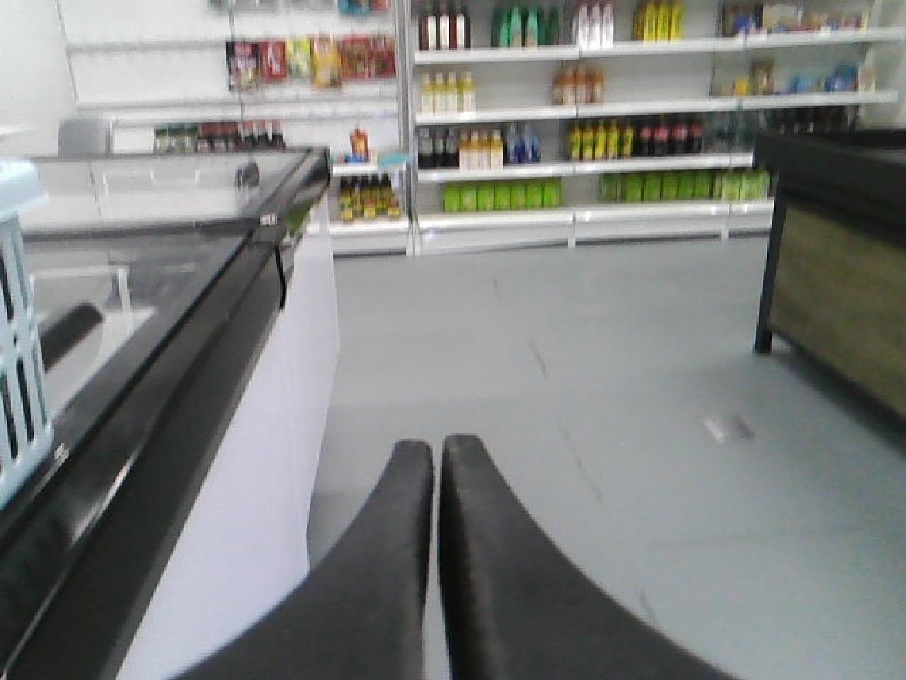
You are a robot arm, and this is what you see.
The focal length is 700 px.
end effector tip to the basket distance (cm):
31
